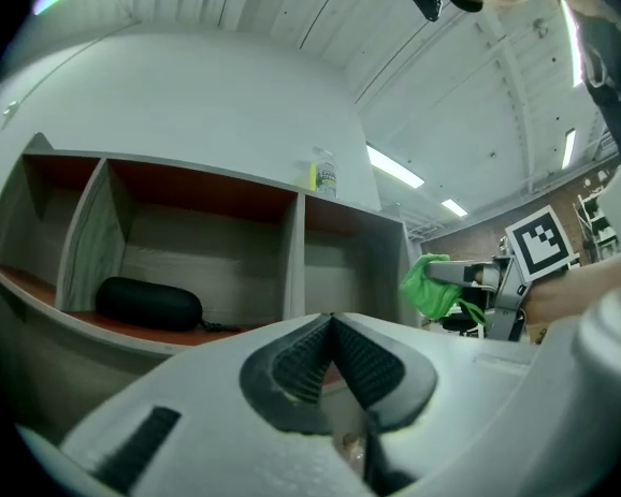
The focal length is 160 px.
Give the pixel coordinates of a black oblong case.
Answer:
(148, 303)

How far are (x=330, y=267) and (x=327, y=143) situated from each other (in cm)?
42.7

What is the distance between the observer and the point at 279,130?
419mm

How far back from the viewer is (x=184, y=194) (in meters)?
0.228

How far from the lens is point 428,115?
3.741 feet

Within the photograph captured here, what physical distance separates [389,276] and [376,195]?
0.314 metres

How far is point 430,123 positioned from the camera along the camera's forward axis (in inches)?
48.48

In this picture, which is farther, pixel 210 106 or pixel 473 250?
pixel 473 250

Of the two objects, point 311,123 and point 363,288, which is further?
point 311,123

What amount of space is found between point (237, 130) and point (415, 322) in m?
0.633

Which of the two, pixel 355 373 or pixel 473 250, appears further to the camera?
pixel 473 250

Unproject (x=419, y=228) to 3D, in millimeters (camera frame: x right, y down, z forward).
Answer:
(3057, -543, 3952)

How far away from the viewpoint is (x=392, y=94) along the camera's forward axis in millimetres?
1031

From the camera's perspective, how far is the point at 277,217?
31.4 centimetres

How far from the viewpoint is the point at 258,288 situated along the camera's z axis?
301 mm

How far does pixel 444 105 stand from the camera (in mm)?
975

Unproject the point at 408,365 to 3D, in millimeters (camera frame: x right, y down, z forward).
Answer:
(37, 47, 50)

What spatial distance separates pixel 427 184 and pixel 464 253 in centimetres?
279.8
